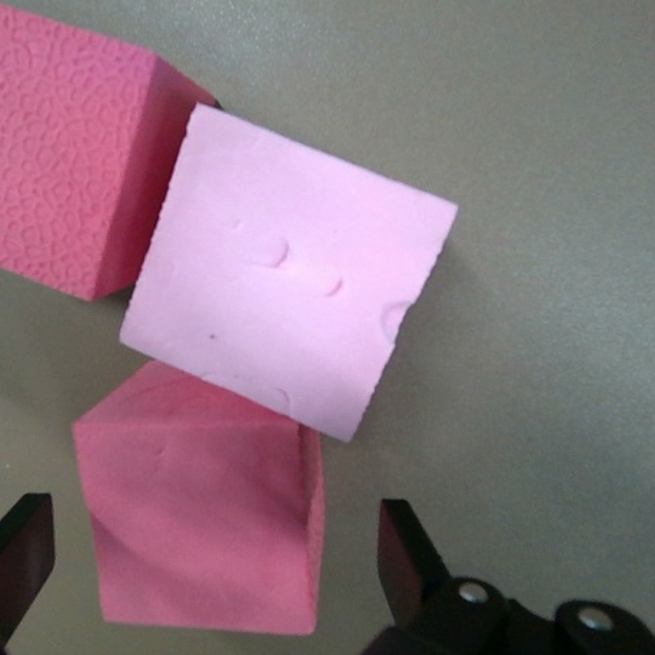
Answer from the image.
**Question:** Suppose the robot picks up the pink block located at (x=42, y=125), then the pale pink matte foam cube located at (x=291, y=260). Which way does its hand move between the picks, left or right? Format: JSON
**Answer:** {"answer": "right"}

**Question:** Is it wrong to say the pale pink matte foam cube located at (x=291, y=260) isn't to the left of the pink block located at (x=42, y=125)? Format: JSON
**Answer:** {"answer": "no"}

**Question:** If a waterline drawn on the image rose steadily from its bottom edge, which of the pale pink matte foam cube located at (x=291, y=260) or the pink block located at (x=42, y=125) would it reach first? Format: JSON
**Answer:** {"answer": "the pale pink matte foam cube"}

